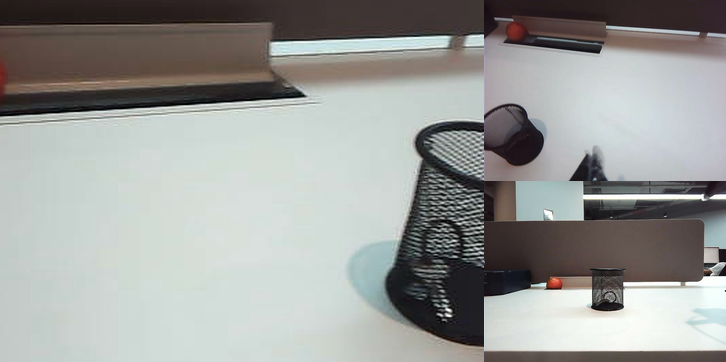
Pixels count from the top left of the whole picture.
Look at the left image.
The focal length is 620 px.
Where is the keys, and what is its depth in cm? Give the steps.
Location: (435, 277)
Endpoints: (410, 265), (450, 271)
Size in the image = √((450 − 410)² + (271 − 265)²) = 40 px
True size ≈ 2.3 cm
Distance = focal length × true size ÷ size in the image = 620 × 2.3 ÷ 40 = 35.6 cm
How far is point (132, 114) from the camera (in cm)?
59.3
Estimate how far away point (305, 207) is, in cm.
46.3
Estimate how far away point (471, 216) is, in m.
0.313
